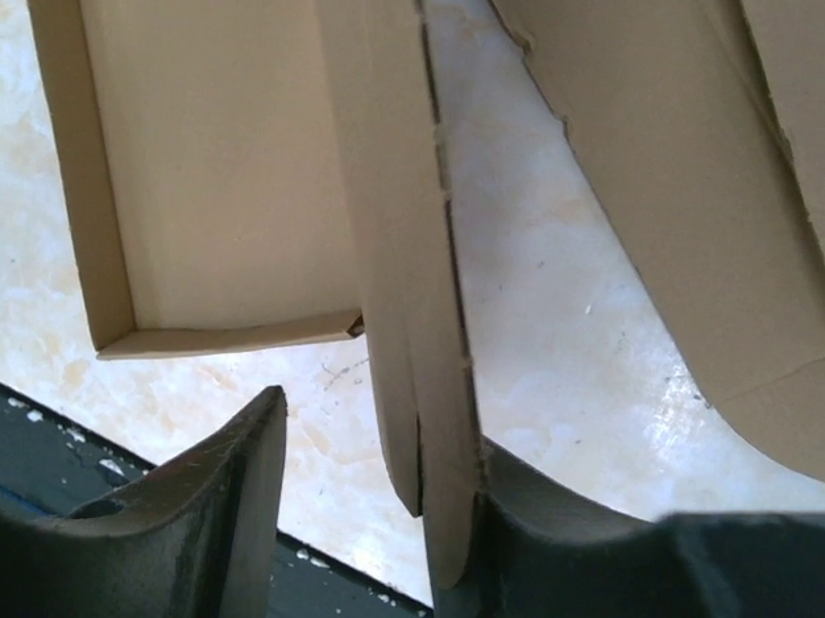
my fingertips and the plain brown cardboard box near [642, 62]: how far apart? Measure in inches.
6.4

